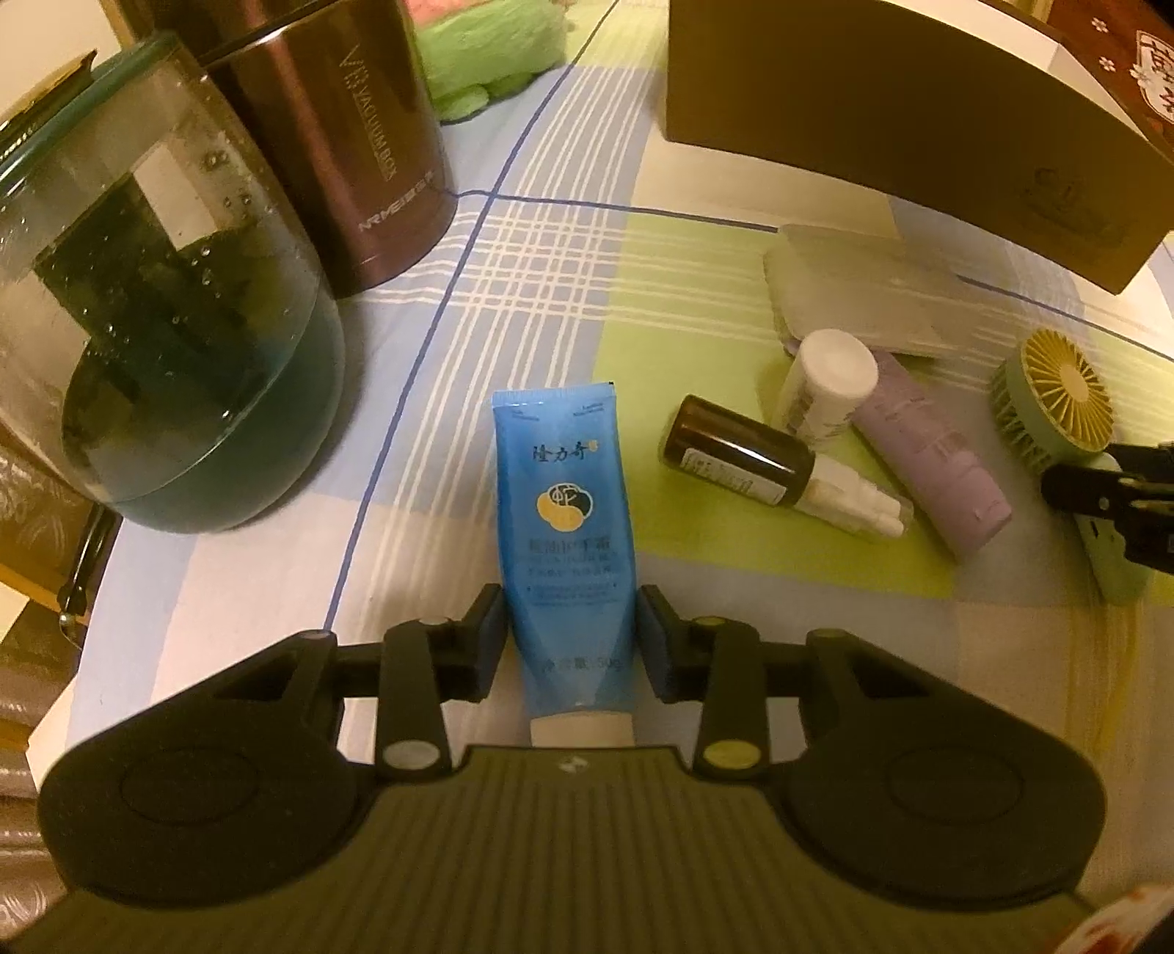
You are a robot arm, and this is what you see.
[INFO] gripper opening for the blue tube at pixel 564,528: 1.5 inches
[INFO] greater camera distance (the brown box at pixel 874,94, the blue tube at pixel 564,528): the brown box
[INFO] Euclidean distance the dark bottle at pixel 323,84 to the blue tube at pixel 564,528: 6.9 inches
